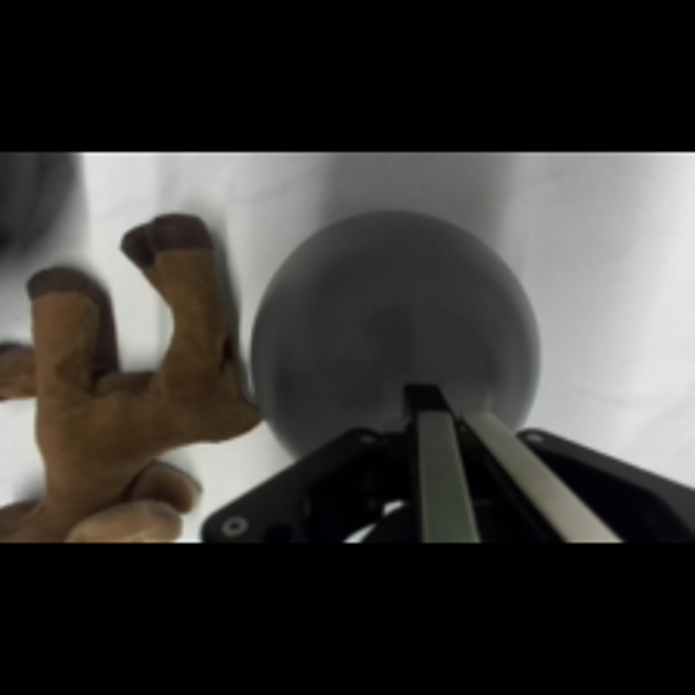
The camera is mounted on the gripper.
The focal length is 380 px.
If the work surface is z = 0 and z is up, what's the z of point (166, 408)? ~1.7 inches.
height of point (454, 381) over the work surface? ~2.5 inches.
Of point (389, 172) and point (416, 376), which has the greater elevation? Point (416, 376).
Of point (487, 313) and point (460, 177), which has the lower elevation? Point (460, 177).
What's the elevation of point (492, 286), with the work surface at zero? ~1.7 inches.
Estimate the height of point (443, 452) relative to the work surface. ~5.6 inches.
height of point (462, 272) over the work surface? ~1.9 inches.
